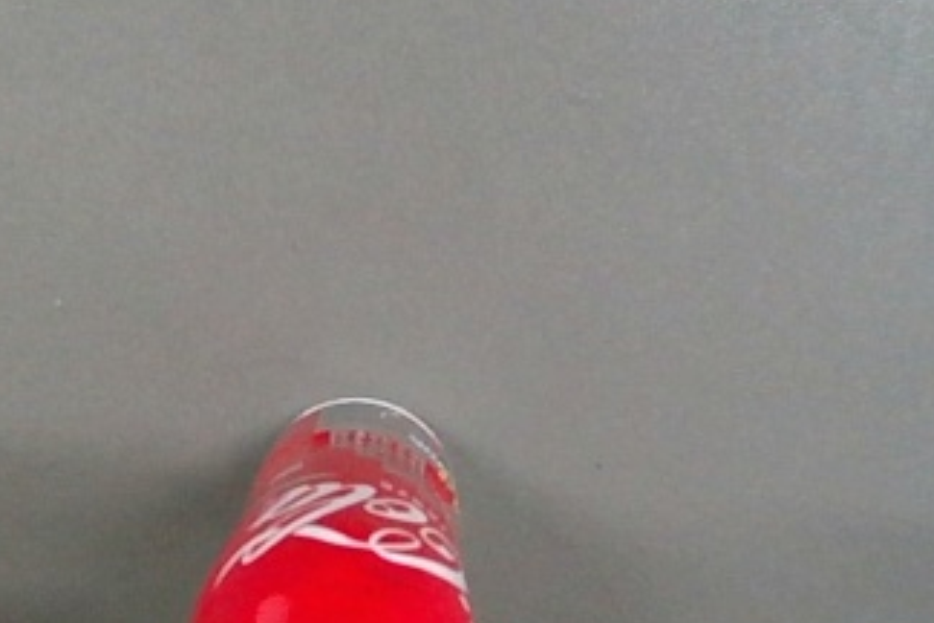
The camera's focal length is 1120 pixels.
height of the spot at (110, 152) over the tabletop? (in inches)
0.0 in
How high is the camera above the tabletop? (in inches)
11.5 in
